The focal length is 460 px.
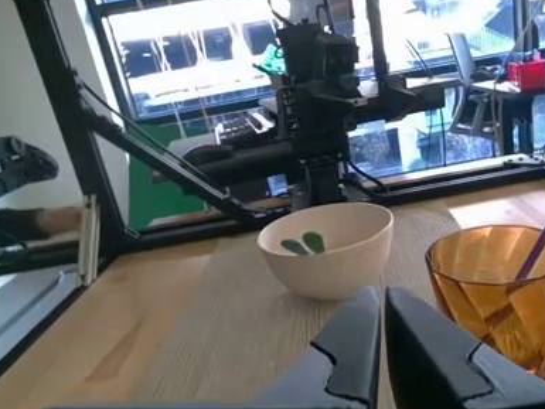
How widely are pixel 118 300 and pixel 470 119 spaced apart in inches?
131.85

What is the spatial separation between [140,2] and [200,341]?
3.494m

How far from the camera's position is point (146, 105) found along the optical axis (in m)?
3.630

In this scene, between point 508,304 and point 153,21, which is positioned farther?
point 153,21

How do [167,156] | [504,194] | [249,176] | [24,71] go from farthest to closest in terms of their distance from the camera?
[24,71]
[249,176]
[167,156]
[504,194]

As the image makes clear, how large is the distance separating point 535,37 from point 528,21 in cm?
13.4

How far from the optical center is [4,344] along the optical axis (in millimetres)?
570

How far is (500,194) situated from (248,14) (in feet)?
10.053

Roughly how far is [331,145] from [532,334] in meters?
0.508

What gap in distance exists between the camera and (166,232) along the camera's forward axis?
32.22 inches

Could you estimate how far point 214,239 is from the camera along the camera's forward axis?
0.784 metres

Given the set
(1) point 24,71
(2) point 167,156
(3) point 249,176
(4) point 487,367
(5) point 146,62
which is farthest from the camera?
(5) point 146,62

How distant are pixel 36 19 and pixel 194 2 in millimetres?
2969

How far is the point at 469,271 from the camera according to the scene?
0.982ft

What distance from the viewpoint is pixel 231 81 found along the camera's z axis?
3550mm

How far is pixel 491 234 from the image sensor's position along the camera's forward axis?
0.985 ft

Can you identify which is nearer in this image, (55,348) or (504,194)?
(55,348)

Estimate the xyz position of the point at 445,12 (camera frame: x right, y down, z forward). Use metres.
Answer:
(1.283, -1.434, 3.323)

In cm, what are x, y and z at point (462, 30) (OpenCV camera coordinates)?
(142.2, -131.1, 333.2)

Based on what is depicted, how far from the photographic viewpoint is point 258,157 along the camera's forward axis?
111.8 centimetres

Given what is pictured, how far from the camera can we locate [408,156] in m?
3.420

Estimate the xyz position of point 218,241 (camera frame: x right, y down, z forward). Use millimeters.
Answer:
(-85, 61, 772)
